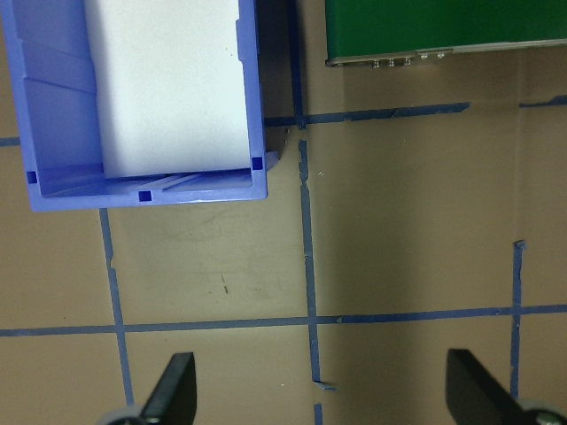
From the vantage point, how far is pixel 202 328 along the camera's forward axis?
51.8 centimetres

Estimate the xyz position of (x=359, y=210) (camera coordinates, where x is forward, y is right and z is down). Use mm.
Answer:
(477, 84, -3)

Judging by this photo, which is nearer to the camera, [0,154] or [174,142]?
[174,142]

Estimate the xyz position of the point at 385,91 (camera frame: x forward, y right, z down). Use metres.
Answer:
(0.451, 0.109, -0.134)

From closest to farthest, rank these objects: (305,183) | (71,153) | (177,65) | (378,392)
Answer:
(71,153), (177,65), (305,183), (378,392)

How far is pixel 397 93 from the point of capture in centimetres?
45.0

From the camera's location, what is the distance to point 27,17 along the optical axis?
13.46 inches

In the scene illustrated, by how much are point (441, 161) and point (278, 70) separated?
0.685ft

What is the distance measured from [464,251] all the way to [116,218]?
16.39 inches

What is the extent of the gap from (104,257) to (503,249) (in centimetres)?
47.8

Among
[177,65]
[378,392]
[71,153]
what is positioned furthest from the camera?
[378,392]

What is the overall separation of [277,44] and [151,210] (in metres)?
0.240

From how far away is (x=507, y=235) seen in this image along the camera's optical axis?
0.472 metres

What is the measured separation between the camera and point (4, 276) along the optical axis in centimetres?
52.1

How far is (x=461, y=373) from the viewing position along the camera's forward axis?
0.128 m

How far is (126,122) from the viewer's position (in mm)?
442

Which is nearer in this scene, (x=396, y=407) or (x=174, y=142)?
(x=174, y=142)

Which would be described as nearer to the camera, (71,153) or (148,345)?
(71,153)

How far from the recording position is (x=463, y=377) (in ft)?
0.414

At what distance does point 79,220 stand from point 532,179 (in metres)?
0.533

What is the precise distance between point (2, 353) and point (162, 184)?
38.2 centimetres

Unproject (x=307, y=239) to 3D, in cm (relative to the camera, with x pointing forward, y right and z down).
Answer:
(48.8, 2.5, 3.2)

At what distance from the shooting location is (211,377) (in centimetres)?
53.0
